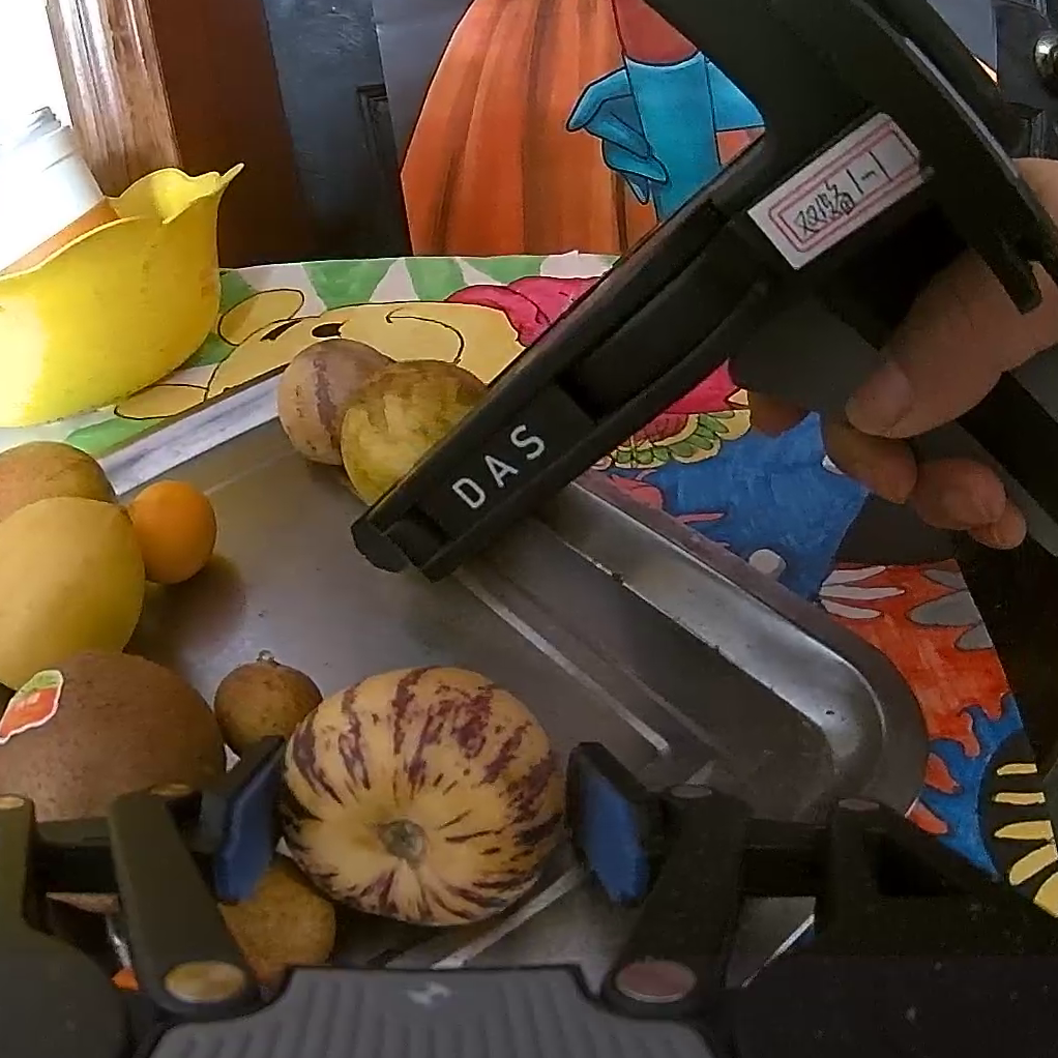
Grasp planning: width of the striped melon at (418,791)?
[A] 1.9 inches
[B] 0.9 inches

[A] 1.9 inches

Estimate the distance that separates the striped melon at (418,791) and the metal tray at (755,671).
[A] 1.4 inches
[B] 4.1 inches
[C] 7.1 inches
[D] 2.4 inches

[B] 4.1 inches

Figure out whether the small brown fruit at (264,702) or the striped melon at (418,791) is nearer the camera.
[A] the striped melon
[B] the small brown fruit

[A] the striped melon

